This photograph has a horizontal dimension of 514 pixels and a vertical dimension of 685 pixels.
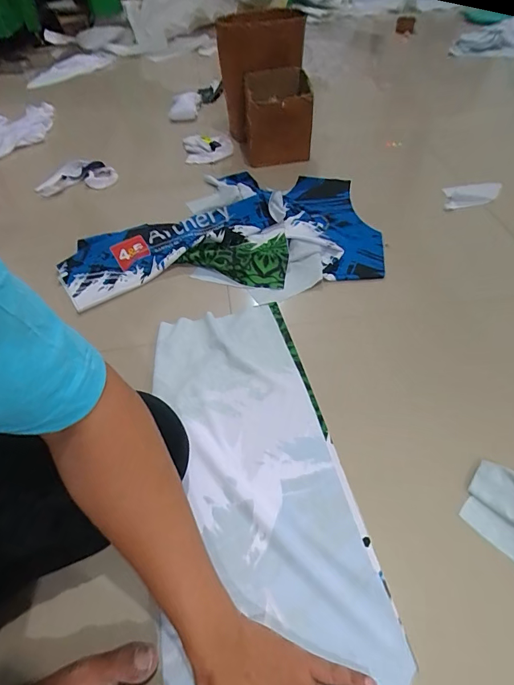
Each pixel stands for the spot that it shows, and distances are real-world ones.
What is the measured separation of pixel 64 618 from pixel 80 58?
5.960 feet

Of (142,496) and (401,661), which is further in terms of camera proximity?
(401,661)

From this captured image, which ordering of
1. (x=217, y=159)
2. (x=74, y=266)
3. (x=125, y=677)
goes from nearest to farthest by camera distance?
1. (x=125, y=677)
2. (x=74, y=266)
3. (x=217, y=159)

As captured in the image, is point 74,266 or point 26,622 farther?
point 74,266

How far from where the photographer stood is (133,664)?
38.4 cm

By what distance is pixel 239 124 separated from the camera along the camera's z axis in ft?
3.519

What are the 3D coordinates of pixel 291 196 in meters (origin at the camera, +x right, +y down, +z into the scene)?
(0.078, -0.330, 0.900)

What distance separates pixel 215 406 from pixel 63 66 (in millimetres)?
1639

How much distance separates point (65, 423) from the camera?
0.307 metres

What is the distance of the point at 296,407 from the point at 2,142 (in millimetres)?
1151

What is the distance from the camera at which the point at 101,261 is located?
79.6cm

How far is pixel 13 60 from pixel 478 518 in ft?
6.753

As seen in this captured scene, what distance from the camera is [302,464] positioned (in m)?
0.529

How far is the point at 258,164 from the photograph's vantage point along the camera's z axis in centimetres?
110.5

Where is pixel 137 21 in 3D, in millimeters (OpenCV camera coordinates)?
(-479, -1281, 1588)

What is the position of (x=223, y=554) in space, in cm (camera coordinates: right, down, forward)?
(-3.9, 24.6, 46.2)

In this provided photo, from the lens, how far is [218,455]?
54.2 centimetres

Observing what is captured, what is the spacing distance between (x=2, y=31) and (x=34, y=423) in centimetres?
190.5

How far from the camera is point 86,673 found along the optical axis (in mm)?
374

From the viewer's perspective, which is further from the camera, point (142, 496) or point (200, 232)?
point (200, 232)

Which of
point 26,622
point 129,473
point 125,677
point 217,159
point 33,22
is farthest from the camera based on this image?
point 33,22

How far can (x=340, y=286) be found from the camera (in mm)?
739

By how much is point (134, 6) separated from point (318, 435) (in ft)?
6.258
